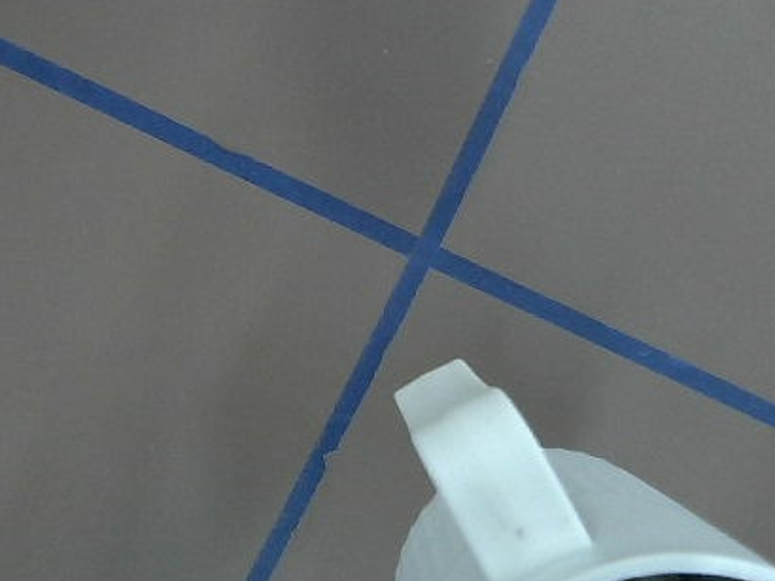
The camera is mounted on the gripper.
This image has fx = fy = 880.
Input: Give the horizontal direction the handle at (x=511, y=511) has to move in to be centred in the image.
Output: left
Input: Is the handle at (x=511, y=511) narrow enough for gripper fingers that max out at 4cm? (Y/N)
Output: Y
